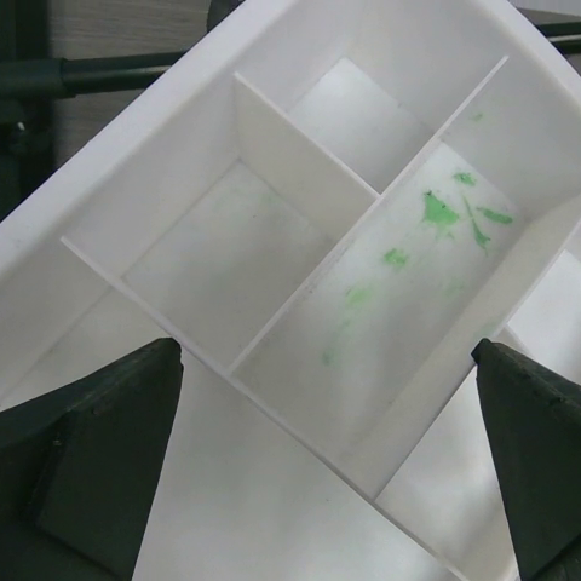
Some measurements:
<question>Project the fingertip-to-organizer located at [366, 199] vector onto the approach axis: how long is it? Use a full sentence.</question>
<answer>Measured along the approach axis, the fingertips are short of the organizer located at [366, 199] by 4.5cm.</answer>
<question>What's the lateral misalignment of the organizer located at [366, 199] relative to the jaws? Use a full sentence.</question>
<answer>Relative to the jaws, the side-to-side position of the organizer located at [366, 199] is 1.2cm to the right.</answer>
